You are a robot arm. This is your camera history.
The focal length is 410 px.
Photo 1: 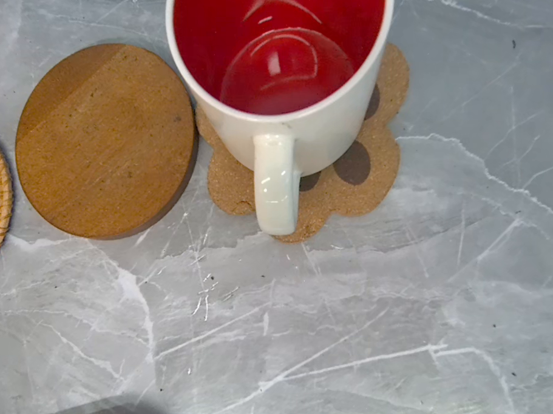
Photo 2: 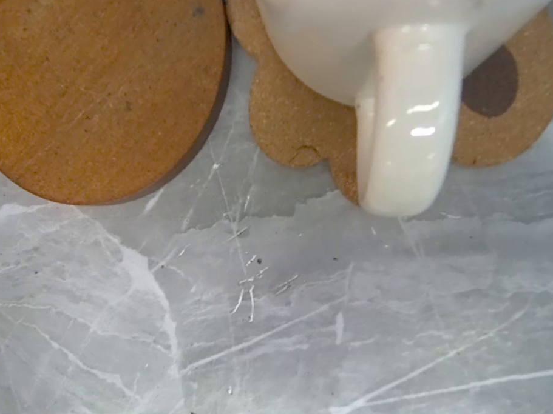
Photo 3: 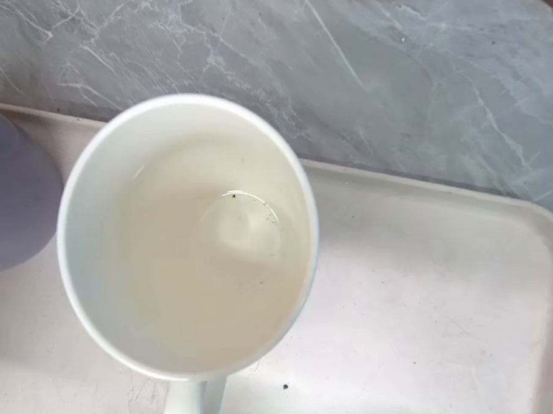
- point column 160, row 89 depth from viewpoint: 23.8 cm
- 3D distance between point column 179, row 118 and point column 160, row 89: 11.7 cm
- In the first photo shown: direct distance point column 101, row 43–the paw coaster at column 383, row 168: 18.7 cm
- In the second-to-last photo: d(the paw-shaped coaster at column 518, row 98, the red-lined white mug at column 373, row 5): 9.4 cm
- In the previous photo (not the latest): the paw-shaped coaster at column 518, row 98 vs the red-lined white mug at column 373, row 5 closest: the red-lined white mug
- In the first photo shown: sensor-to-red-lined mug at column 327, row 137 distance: 17.4 cm
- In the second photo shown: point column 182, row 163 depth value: 15.5 cm
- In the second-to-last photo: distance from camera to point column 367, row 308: 15.2 cm
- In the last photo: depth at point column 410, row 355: 21.1 cm
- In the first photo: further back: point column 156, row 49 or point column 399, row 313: point column 156, row 49
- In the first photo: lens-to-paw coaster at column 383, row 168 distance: 22.3 cm
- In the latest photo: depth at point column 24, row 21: 24.9 cm
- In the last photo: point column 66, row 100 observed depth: 24.2 cm
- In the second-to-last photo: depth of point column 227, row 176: 15.8 cm
